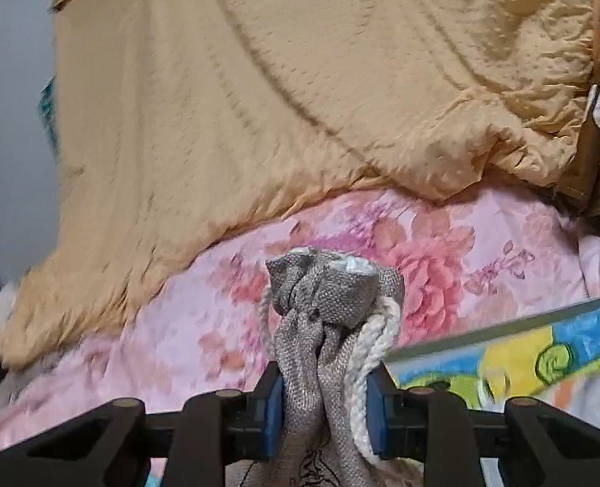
### please estimate depth for the grey drawstring pouch at pixel (324, 301)
Answer in centimetres. Number only.
13.6

### Which one's nearer, point (93, 155) or point (256, 171)?
point (256, 171)

### Between point (256, 171) and the grey drawstring pouch at pixel (324, 301), what's the distance? Answer in centimetres. Number only.
59.4

### If I'm looking through this camera, how far away is point (159, 137)? Answer in centimetres. Number only.
81.4

### Can you see whether point (110, 350) or point (559, 71) is farther from the camera?
point (110, 350)

### Who's farther from the camera here, point (282, 169) or point (145, 202)?
point (145, 202)

### how far is it point (110, 350) to point (559, 71)
Answer in centimetres. Number only.
72.0

### How far do you reckon point (93, 155) is from point (159, 137)? Answer in centimetres. Number only.
29.5

